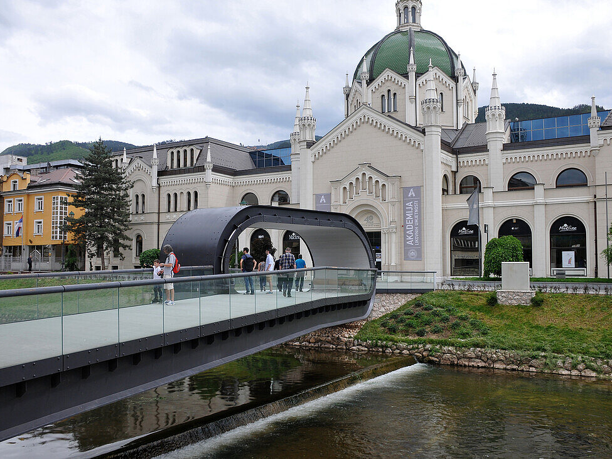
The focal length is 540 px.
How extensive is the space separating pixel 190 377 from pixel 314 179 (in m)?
27.0

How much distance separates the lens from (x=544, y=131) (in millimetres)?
63599

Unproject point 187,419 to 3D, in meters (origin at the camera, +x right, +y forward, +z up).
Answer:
(-3.58, 16.25, -5.72)

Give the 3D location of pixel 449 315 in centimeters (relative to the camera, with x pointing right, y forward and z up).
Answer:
(753, 2842, -451)

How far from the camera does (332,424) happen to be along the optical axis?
16.1 metres

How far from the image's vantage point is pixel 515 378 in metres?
22.2

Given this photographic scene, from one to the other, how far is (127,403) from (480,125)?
4171 centimetres

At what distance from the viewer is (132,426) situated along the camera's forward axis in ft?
50.7

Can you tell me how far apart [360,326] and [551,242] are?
1773 cm

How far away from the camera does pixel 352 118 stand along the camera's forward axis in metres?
44.8

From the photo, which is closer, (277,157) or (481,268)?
(481,268)

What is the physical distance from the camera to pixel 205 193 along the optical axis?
53.7 metres

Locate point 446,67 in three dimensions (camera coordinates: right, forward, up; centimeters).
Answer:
(1327, 5117, 1529)

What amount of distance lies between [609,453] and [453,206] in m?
29.1

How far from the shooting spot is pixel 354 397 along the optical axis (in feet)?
62.8

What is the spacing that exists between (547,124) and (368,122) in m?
30.5

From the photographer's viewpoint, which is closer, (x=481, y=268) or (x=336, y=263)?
(x=336, y=263)

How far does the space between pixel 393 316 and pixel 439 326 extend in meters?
2.98

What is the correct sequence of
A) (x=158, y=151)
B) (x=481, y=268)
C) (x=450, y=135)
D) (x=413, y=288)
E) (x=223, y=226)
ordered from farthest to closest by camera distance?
(x=158, y=151)
(x=450, y=135)
(x=481, y=268)
(x=413, y=288)
(x=223, y=226)

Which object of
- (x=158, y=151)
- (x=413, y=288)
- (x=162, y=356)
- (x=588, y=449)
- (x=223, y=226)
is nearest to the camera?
(x=162, y=356)

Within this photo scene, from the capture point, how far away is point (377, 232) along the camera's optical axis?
142 feet

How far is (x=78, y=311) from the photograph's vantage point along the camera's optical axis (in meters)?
9.85

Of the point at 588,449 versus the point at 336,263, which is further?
the point at 336,263
